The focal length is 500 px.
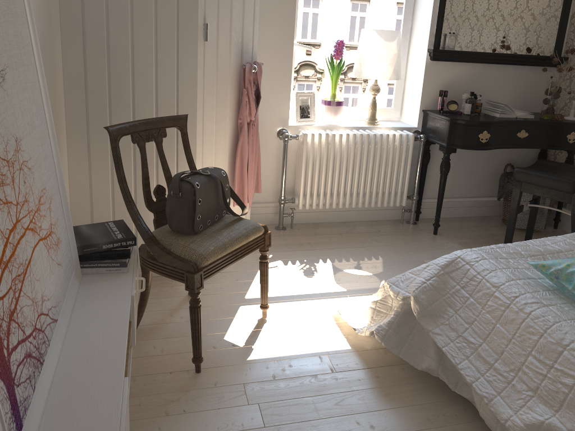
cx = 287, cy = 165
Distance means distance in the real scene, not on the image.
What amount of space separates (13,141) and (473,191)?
133 inches

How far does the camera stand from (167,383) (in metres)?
1.84

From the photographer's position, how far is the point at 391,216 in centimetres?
366

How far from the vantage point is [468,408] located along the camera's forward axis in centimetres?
181

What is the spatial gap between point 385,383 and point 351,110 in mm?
2125

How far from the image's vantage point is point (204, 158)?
102 inches

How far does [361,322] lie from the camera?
2197 millimetres

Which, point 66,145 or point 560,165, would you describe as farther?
point 560,165

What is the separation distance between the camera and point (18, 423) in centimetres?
96

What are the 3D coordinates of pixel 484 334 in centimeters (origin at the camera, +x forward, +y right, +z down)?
(168, 67, 57)

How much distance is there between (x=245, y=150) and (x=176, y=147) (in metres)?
0.42

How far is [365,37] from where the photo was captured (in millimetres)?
3298

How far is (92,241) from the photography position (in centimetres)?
171

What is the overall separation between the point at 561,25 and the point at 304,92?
197 cm

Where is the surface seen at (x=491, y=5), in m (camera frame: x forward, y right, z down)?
(3.42, 1.41, -1.10)

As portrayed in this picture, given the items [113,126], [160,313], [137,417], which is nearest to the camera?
[137,417]

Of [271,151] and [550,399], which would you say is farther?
[271,151]

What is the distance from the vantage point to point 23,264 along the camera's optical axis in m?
1.10

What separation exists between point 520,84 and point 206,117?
243 cm

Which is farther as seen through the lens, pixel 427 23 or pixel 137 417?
pixel 427 23

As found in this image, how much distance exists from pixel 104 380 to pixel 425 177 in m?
2.81

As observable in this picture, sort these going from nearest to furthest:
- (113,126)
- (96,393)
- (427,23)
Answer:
(96,393)
(113,126)
(427,23)

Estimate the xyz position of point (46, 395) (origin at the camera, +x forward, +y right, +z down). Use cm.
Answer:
(113, -55, 52)
